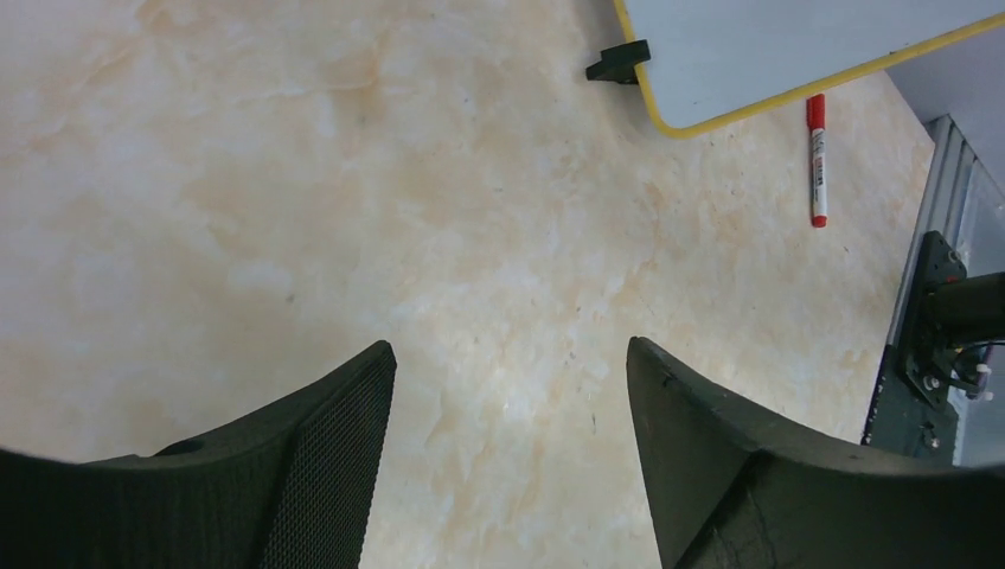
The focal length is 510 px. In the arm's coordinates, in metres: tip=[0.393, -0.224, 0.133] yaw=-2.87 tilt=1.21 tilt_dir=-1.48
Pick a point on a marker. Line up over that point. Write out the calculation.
Marker: at (821, 189)
Going straight down, the gripper lands at: (407, 388)
Gap right in the picture ≈ 0.365 m
Gap up in the picture ≈ 0.192 m
Picture right, in the arm's axes = (cos(yaw), sin(yaw)) = (cos(-2.87), sin(-2.87)) = (-0.963, -0.268)
Picture up, in the arm's axes = (-sin(yaw), cos(yaw)) = (0.268, -0.963)
Move = gap right * picture right + gap up * picture up = 0.365 * (-0.963, -0.268) + 0.192 * (0.268, -0.963) = (-0.300, -0.283) m
Target = tip + move = (0.393, -0.224) + (-0.300, -0.283) = (0.093, -0.507) m
Distance to move = sqrt((-0.300)^2 + (-0.283)^2) = 0.412 m
Already lined up (within 0.02 m)? 0.412 >= 0.02, so no
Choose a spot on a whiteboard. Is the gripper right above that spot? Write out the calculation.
Whiteboard: at (741, 50)
Going straight down, the gripper lands at: (407, 388)
Gap right in the picture ≈ 0.180 m
Gap up in the picture ≈ 0.211 m
Picture right, in the arm's axes = (cos(yaw), sin(yaw)) = (cos(-2.87), sin(-2.87)) = (-0.963, -0.268)
Picture up, in the arm's axes = (-sin(yaw), cos(yaw)) = (0.268, -0.963)
Move = gap right * picture right + gap up * picture up = 0.180 * (-0.963, -0.268) + 0.211 * (0.268, -0.963) = (-0.117, -0.251) m
Target = tip + move = (0.393, -0.224) + (-0.117, -0.251) = (0.276, -0.475) m
Distance to move = sqrt((-0.117)^2 + (-0.251)^2) = 0.277 m
Lined up (within 0.02 m)? 0.277 >= 0.02, so no
